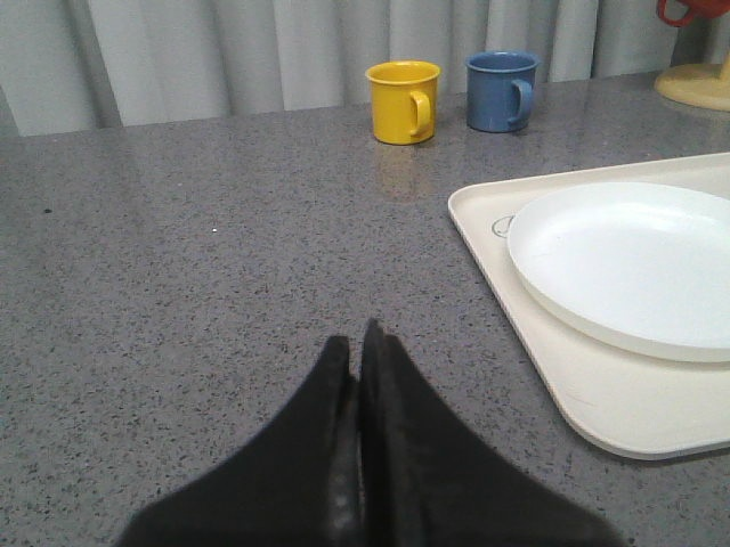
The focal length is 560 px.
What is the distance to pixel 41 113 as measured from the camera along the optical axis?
651mm

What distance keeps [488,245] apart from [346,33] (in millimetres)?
380

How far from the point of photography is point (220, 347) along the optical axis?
0.335 meters

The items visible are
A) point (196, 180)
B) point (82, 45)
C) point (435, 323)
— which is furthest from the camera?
point (82, 45)

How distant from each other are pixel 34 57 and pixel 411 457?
70.3 centimetres

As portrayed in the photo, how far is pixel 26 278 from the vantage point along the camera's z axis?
0.411 meters

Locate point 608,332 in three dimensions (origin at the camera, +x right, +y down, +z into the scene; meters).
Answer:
(0.132, 0.046, 0.307)

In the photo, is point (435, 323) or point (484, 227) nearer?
point (435, 323)

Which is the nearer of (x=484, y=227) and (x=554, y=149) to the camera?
(x=484, y=227)

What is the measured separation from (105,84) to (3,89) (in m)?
0.105

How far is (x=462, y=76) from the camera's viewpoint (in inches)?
28.36

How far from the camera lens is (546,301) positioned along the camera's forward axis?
334 millimetres

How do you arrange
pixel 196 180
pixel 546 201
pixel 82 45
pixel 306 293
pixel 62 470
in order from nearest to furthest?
pixel 62 470, pixel 306 293, pixel 546 201, pixel 196 180, pixel 82 45

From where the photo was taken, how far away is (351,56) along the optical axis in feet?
2.251

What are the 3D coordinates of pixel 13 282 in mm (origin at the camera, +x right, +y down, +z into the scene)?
(-256, 25, 409)

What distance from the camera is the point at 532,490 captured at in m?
0.064

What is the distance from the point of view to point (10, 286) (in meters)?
0.404

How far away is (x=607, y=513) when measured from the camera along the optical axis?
237 mm

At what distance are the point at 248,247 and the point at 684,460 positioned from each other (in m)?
0.308

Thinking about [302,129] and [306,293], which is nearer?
[306,293]

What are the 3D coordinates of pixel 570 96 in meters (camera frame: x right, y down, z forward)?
(0.249, -0.184, 0.683)

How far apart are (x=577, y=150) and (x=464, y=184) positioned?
0.132m

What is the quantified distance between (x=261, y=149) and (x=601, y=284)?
0.373 m
